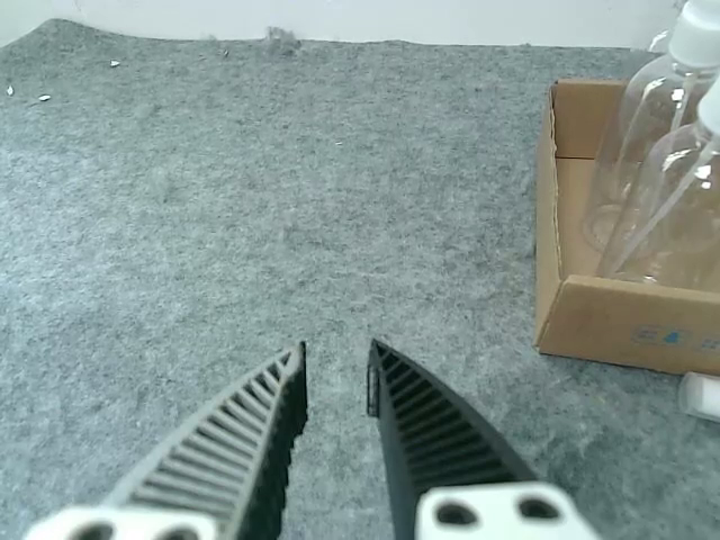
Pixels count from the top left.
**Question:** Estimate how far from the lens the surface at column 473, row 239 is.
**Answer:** 29.0 cm

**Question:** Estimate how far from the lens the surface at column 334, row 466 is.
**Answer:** 21.4 cm

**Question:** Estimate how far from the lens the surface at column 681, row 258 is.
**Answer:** 21.0 cm

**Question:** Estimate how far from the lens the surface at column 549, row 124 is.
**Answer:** 27.7 cm

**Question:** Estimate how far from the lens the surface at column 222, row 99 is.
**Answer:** 41.7 cm

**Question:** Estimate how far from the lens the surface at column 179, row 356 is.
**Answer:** 25.6 cm

